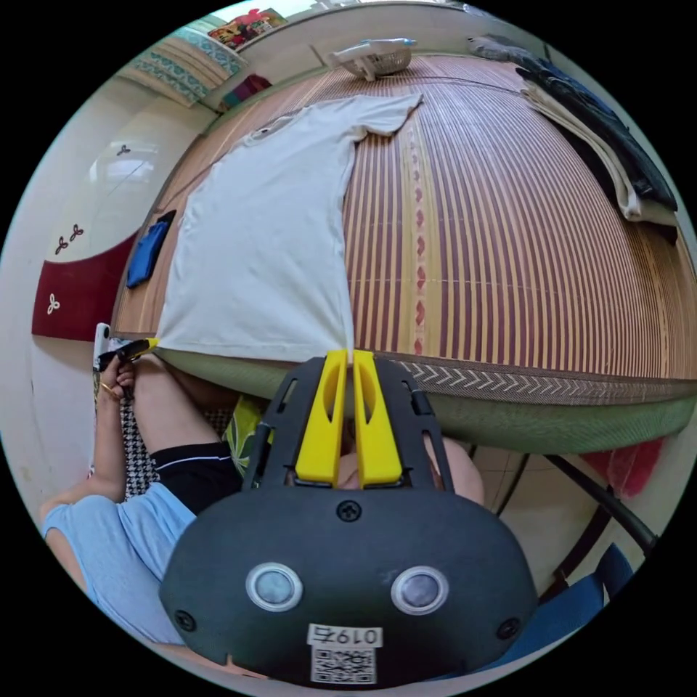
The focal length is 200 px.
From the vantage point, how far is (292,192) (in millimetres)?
308

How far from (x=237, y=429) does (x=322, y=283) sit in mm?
506

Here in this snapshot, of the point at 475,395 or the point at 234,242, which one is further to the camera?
the point at 234,242

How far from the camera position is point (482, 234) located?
199 mm

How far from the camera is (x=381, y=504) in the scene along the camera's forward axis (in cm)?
4.6

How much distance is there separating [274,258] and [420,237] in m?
0.235

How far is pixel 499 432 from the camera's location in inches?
8.20

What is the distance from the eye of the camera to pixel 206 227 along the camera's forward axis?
16.03 inches

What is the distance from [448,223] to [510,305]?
0.131 metres

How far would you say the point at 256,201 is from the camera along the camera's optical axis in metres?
0.344

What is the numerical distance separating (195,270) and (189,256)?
8.1 cm

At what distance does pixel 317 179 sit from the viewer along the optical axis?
0.947 ft

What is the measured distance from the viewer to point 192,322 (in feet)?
1.341

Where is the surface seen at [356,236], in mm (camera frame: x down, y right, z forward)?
(-171, 7, 263)

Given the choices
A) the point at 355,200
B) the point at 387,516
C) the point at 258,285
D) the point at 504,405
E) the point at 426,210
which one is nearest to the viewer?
the point at 387,516

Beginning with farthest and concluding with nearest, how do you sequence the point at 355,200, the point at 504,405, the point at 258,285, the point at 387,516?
the point at 258,285
the point at 355,200
the point at 504,405
the point at 387,516

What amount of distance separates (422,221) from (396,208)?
0.153 feet

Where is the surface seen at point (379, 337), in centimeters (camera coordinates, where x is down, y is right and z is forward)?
(-2.4, 3.5, 24.7)

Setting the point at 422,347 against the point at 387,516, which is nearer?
the point at 387,516

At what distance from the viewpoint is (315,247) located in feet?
0.918

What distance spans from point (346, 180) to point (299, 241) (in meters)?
0.135

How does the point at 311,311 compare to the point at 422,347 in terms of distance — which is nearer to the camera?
the point at 422,347

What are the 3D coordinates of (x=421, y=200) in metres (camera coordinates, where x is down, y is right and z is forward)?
(-0.219, 0.099, 0.228)
